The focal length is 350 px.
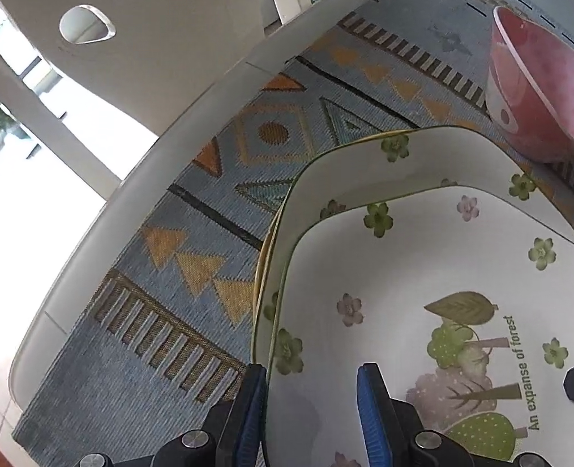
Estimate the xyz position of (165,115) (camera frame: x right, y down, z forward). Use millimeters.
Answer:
(-126, -125, 334)

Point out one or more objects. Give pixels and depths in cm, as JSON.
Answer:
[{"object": "square forest-print plate", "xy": [428, 269], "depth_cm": 15.1}, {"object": "matching plate", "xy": [348, 161], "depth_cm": 15.3}]

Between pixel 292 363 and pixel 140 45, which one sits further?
pixel 140 45

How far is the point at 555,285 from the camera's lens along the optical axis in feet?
0.452

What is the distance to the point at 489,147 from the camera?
159 mm

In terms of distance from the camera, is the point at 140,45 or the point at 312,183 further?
the point at 140,45

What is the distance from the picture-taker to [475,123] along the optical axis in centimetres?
22.7

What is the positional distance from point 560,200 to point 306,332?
9.25 inches

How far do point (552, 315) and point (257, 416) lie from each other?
14.9 centimetres

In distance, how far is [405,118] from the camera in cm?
22.3

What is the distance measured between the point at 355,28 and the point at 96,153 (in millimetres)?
248

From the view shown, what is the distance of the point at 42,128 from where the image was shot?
0.219 metres

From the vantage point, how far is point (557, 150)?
179 mm

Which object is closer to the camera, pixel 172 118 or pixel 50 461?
pixel 50 461

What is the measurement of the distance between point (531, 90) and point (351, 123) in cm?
11.8

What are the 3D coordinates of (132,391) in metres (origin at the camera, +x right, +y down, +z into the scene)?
(-0.085, 0.081, 0.159)

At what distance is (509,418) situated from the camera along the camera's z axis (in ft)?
0.373

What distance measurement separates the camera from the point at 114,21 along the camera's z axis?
0.236 m
